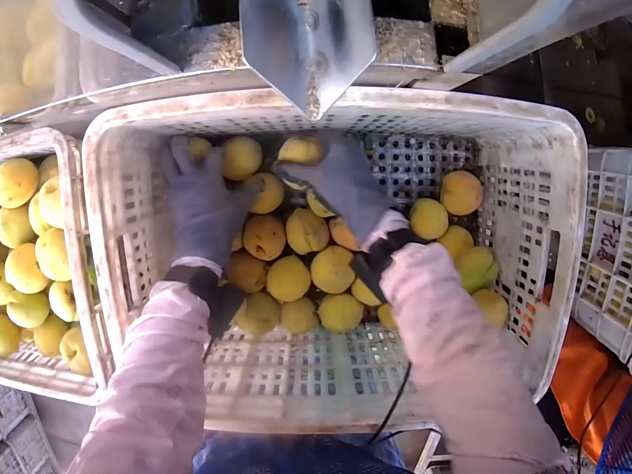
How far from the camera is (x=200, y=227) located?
1.322ft

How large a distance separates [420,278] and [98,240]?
332 mm

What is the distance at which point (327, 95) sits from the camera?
22.5 centimetres

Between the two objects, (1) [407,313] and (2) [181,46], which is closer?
(2) [181,46]

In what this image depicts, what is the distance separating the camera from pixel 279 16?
0.206 meters

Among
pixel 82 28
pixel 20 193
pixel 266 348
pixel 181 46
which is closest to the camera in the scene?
pixel 82 28

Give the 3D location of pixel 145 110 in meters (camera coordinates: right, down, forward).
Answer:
(-0.155, -0.121, 0.294)

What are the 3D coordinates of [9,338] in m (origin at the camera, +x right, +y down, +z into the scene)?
(-0.501, 0.165, 0.415)

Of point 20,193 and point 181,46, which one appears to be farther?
point 20,193

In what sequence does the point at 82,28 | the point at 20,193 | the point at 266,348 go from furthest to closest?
the point at 266,348, the point at 20,193, the point at 82,28

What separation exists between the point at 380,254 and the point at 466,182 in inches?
8.82

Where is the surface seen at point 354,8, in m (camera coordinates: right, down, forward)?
(0.030, -0.147, 0.198)

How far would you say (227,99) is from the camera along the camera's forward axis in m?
0.293

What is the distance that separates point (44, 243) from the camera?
0.348 meters

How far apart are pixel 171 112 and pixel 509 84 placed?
1.509 meters

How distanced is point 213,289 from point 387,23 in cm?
32.7

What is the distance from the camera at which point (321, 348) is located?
53.5cm

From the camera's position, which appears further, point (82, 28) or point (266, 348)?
point (266, 348)

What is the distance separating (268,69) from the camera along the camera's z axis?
210 mm

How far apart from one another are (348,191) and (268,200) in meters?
0.166

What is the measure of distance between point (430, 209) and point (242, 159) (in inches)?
11.55

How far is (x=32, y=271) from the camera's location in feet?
1.217

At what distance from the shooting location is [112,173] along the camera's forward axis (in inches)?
13.31
